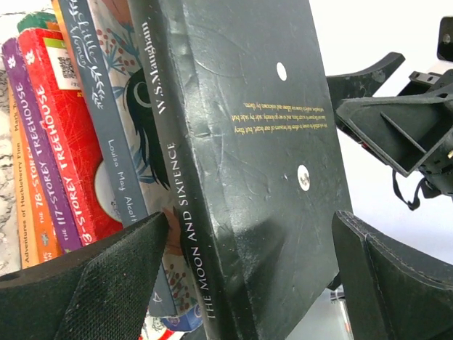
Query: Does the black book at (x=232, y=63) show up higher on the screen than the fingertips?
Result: yes
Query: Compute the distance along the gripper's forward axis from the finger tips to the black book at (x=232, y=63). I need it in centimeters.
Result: about 4cm
